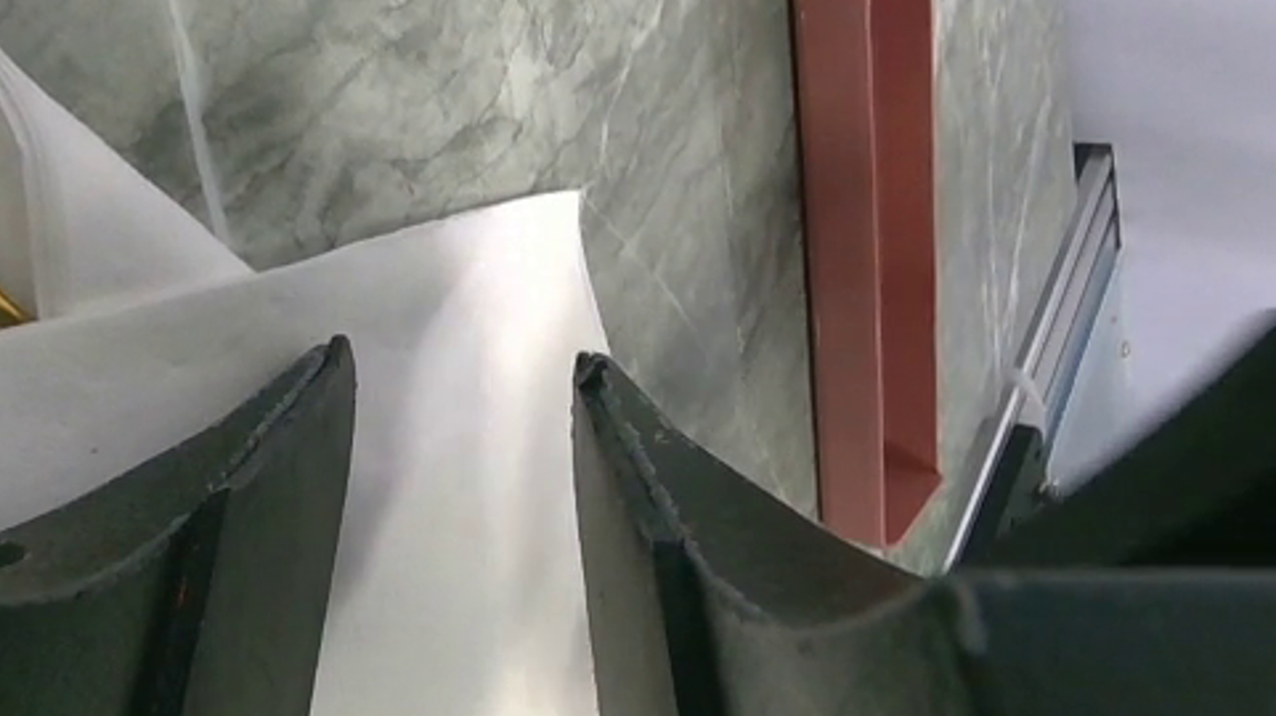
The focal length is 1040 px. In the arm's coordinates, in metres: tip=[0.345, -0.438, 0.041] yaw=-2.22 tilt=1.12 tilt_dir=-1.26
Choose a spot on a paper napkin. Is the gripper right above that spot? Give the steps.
Paper napkin: pixel (446, 478)
Spot straight below the gripper: (376, 358)
Error right in the image ~ 0.014 m
Error up in the image ~ -0.022 m
Image right, in the arm's axes = (cos(yaw), sin(yaw)) = (cos(-2.22), sin(-2.22)) = (-0.605, -0.797)
Image up, in the arm's axes = (-sin(yaw), cos(yaw)) = (0.797, -0.605)
Move = error right * image right + error up * image up = 0.014 * (-0.605, -0.797) + (-0.022) * (0.797, -0.605) = (-0.026, 0.002) m
New position = tip + move = (0.345, -0.438) + (-0.026, 0.002) = (0.319, -0.436) m
Distance to move = sqrt((-0.026)**2 + 0.002**2) = 0.026 m
Lined up (within 0.02 m)? 0.026 >= 0.02, so no
